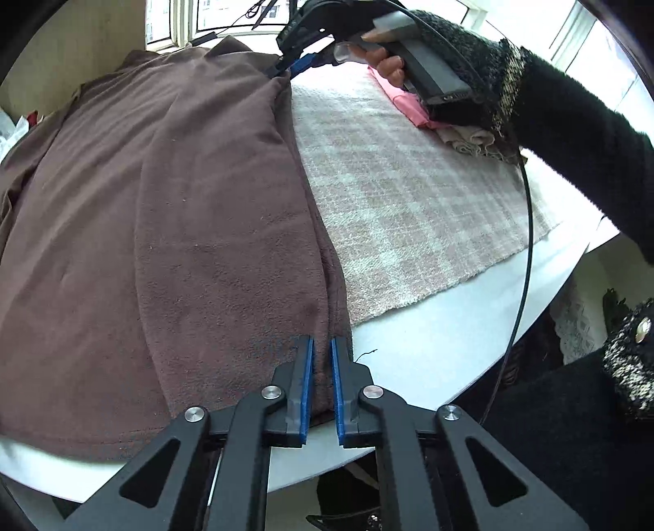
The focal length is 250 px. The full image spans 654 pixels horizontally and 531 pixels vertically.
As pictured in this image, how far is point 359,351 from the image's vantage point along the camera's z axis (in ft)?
0.49

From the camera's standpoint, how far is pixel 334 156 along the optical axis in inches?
8.03

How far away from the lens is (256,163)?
160 millimetres

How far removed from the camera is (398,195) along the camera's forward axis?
0.656ft

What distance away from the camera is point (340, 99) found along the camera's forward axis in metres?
0.25

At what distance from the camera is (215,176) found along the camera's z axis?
15.4 cm

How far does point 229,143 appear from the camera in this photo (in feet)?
0.53

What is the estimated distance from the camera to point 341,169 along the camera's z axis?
0.20 metres

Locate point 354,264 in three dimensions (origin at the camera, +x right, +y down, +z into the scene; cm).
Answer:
(2.1, -0.8, 16.6)

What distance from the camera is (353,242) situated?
0.17 m
